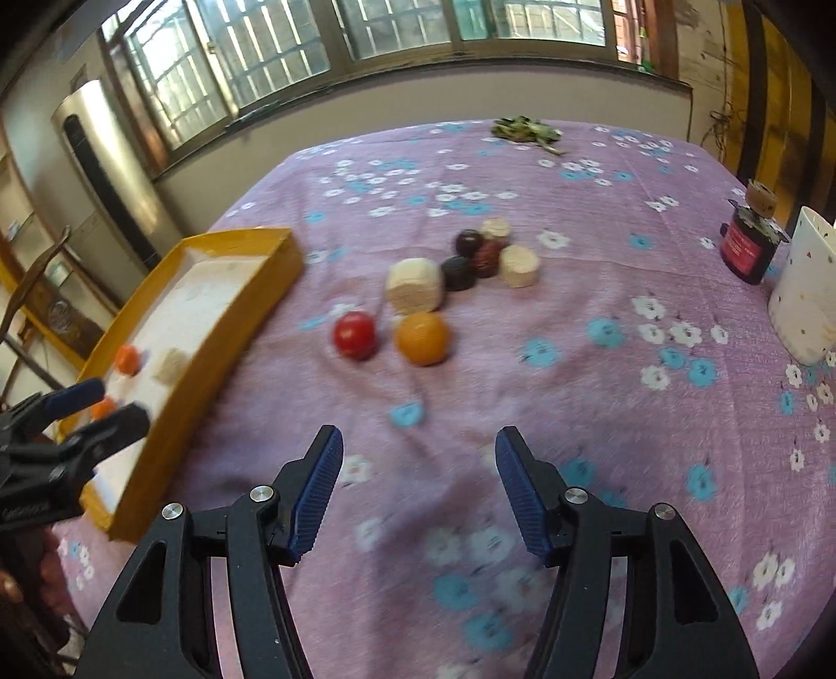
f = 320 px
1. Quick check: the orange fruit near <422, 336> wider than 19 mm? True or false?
true
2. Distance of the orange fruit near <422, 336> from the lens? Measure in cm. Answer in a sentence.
The z-distance from the camera to the orange fruit near <422, 336> is 17.9 cm.
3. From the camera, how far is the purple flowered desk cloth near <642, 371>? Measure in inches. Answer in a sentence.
Looking through the camera, the purple flowered desk cloth near <642, 371> is about 6.3 in away.
